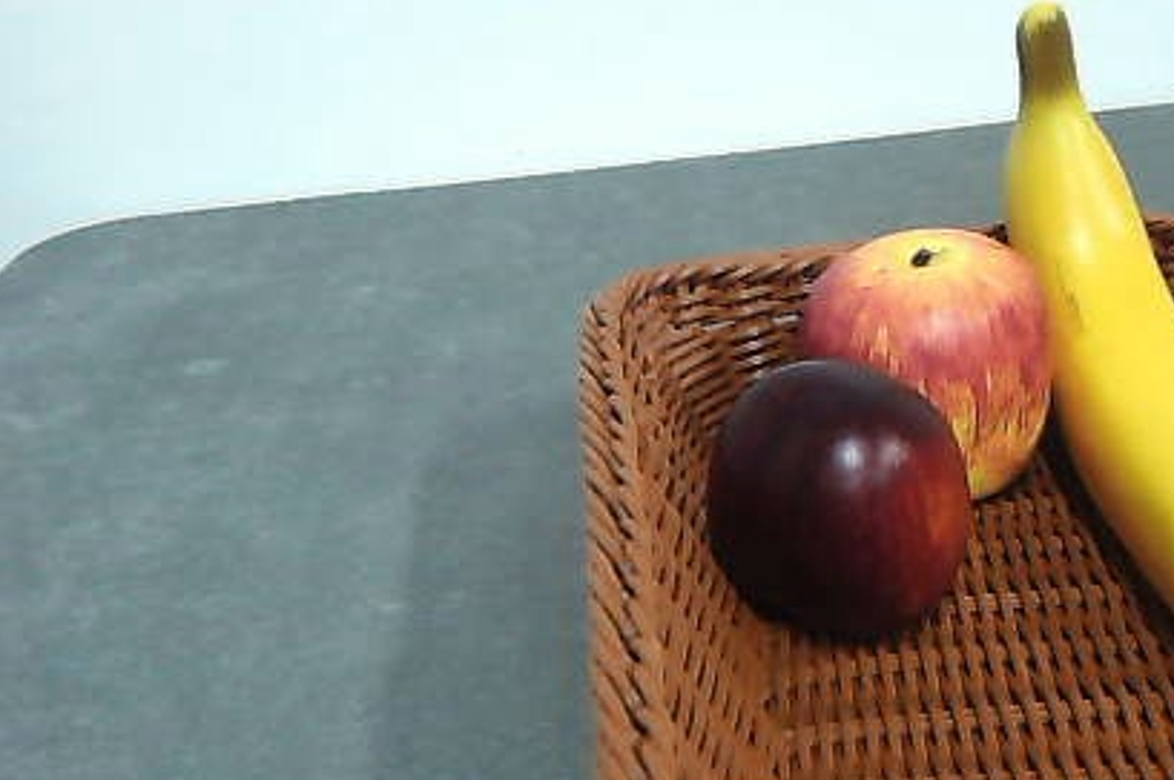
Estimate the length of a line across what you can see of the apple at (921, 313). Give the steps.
Real span ≈ 7.0 cm
Edge pixels: (846, 252), (1047, 414)
Apparent span = √((1047 − 846)² + (414 − 252)²) = 258 px
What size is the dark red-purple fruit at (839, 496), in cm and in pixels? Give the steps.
Real span ≈ 6.5 cm
Edge pixels: (796, 627), (881, 374)
Apparent span = √((881 − 796)² + (627 − 374)²) = 267 px
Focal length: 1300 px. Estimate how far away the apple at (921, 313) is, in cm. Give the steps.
Distance = focal length × real span ÷ apparent span = 1300 × 7.0 ÷ 258 = 35.3 cm
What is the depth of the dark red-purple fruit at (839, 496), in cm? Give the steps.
Distance = focal length × real span ÷ apparent span = 1300 × 6.5 ÷ 267 = 31.6 cm
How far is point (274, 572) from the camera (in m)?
0.391
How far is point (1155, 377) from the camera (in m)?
0.337
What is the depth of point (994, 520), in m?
0.364
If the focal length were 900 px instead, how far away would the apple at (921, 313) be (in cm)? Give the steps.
Distance = focal length × real span ÷ apparent span = 900 × 7.0 ÷ 258 = 24.4 cm
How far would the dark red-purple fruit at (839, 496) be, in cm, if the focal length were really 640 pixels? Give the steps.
Distance = focal length × real span ÷ apparent span = 640 × 6.5 ÷ 267 = 15.6 cm
